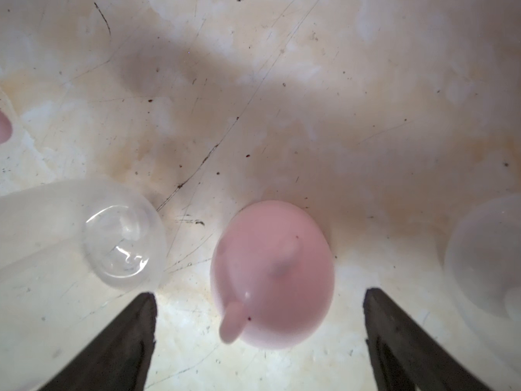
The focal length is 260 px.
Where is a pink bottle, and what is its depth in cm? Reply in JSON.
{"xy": [273, 263], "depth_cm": 11.2}
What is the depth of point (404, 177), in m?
0.158
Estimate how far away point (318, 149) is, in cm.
16.2
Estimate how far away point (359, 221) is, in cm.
15.9
